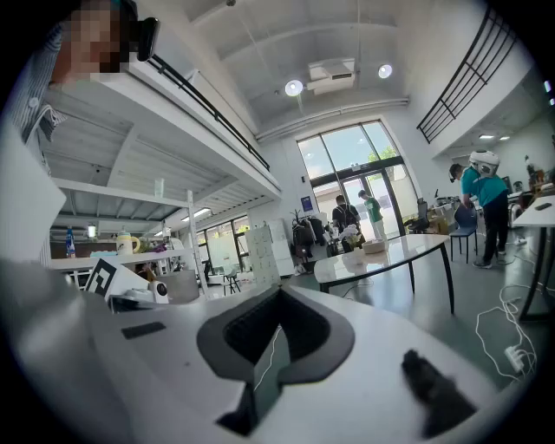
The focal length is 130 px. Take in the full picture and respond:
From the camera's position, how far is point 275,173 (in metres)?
4.619

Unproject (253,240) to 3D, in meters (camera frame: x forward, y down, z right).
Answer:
(4.211, 0.633, -0.887)

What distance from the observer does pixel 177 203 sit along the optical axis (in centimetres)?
105.8

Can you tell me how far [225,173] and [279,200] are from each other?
7.267 ft

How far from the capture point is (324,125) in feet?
13.596

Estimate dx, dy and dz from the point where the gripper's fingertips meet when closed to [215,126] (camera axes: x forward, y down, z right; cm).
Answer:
(143.7, -143.5, -94.0)

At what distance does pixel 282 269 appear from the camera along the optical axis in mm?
3825

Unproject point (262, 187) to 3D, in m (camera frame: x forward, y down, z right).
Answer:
(3.291, -0.863, -0.474)

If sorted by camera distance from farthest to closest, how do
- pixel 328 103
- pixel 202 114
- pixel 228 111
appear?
pixel 328 103
pixel 228 111
pixel 202 114

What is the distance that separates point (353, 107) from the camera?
357.2 cm

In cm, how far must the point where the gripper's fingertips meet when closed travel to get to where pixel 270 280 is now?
428.9

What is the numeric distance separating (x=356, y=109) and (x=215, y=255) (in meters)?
8.382

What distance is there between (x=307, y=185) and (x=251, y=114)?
3.399 m

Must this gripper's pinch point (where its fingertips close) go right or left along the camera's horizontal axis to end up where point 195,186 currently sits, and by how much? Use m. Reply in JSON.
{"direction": "left", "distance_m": 2.001}

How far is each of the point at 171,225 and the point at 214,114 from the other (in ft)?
13.563

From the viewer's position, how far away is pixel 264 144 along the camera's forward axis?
4802mm

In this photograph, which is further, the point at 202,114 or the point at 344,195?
the point at 344,195

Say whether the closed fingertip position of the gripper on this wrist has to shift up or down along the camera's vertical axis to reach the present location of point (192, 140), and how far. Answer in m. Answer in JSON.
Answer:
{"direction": "up", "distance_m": 1.049}

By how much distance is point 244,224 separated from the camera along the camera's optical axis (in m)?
5.223

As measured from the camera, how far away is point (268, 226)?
410.3 centimetres

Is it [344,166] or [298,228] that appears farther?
[344,166]

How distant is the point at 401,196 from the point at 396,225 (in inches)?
41.44

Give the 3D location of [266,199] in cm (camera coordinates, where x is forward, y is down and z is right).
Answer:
(456.9, -78.8, -49.8)

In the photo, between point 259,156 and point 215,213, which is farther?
point 215,213

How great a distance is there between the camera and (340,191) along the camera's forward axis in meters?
4.273

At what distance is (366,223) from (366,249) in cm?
355.1

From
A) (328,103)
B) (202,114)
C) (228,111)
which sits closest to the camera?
(202,114)
